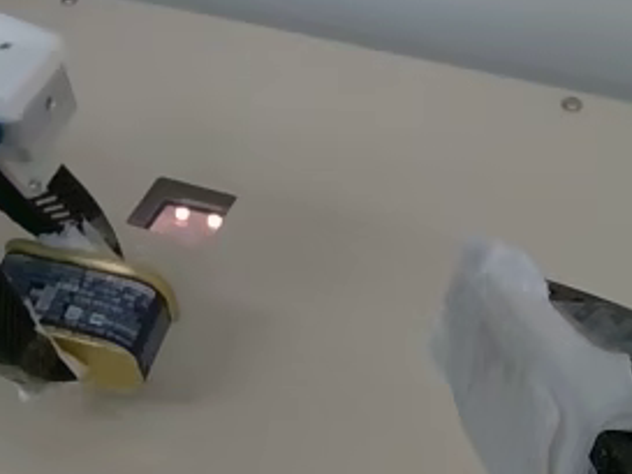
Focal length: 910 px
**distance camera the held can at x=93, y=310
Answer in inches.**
17.1 in or so.

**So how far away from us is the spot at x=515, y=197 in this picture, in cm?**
The depth is 63.2 cm.

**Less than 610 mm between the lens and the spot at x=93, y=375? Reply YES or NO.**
YES.

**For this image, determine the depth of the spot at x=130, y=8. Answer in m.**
0.806 m, roughly.

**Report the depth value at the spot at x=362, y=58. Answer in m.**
The depth is 0.748 m.

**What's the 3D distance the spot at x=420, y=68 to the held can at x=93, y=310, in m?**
Best guess: 0.396 m.

